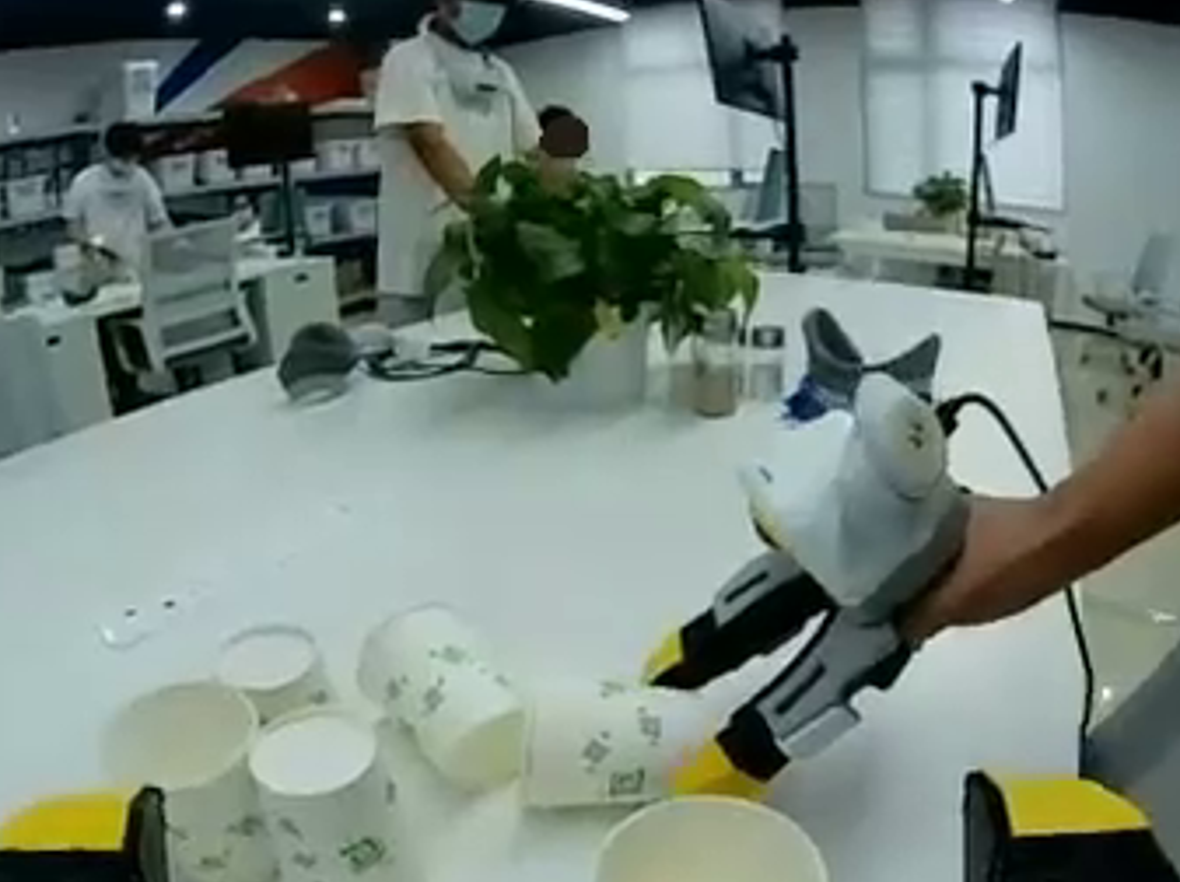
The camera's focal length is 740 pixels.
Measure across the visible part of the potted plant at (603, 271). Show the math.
True span ≈ 30.0 cm
Edge pixels: (471, 205), (703, 321)
Span in the image = √((703 - 471)² + (321 - 205)²) = 259 px
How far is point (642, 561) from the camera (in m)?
0.560
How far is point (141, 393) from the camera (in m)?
2.858
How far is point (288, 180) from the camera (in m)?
3.904
